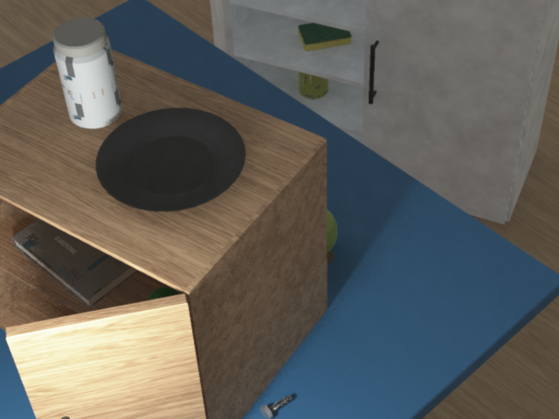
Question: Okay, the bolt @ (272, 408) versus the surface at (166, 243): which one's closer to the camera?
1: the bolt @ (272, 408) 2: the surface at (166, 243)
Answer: 2

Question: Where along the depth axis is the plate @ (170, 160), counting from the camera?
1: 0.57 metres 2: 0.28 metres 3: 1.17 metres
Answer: 3

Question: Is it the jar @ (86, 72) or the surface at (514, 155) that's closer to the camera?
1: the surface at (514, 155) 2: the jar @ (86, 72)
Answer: 2

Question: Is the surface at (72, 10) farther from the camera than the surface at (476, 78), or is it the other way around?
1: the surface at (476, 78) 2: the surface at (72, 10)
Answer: 2

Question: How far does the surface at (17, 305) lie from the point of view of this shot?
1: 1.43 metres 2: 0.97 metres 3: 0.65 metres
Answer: 1

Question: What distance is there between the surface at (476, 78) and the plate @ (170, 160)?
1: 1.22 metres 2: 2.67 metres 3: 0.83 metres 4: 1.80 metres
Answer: 1

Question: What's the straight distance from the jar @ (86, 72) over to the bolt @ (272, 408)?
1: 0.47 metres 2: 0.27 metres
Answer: 1

